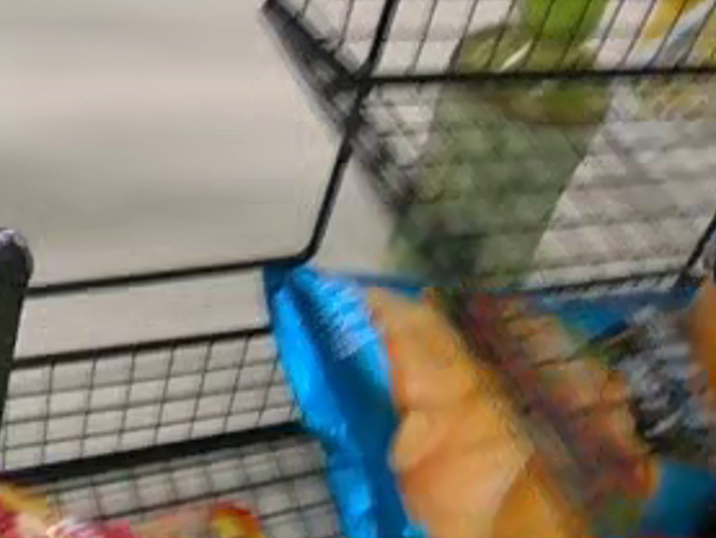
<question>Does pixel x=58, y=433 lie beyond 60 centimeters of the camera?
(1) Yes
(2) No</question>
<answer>(2) No</answer>
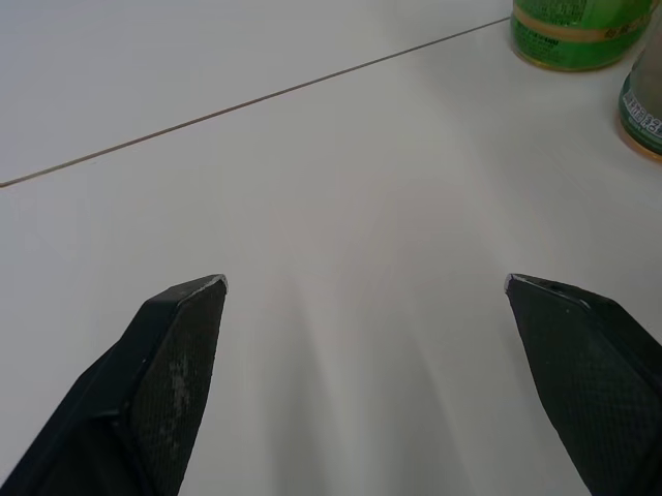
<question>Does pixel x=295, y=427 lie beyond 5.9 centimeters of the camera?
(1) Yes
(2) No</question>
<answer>(1) Yes</answer>
